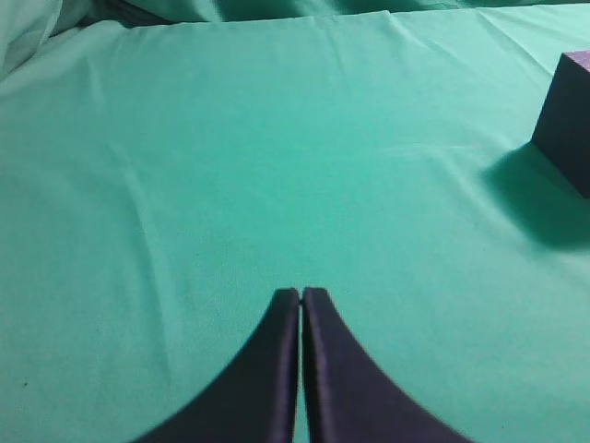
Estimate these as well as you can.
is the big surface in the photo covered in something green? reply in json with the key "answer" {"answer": "yes"}
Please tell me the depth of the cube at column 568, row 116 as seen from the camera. 341mm
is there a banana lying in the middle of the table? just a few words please no, there isn't
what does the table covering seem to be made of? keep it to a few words cloth or fabric
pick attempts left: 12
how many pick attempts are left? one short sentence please there are 12 pick attempts left.
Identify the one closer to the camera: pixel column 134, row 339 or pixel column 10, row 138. pixel column 134, row 339
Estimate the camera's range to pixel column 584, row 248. 296mm
